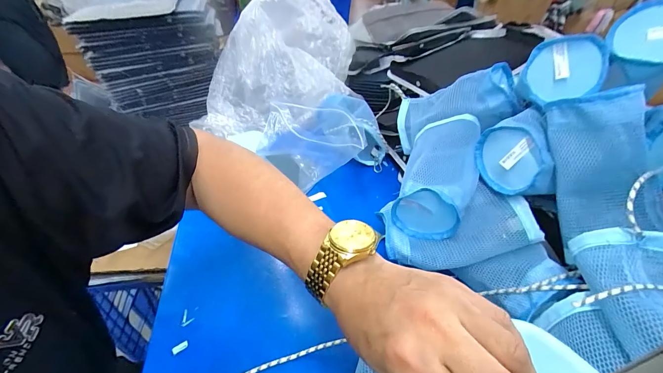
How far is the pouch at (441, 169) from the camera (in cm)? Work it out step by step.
Edges: (464, 113), (422, 239)
True size ≈ 21.2 cm
Size in pixels = sqrt((464 - 422)^2 + (239 - 113)^2) = 133 px
Focal length ≈ 300 px
Depth = focal length * true size / size in pixels = 300 * 21.2 / 133 = 47.8 cm
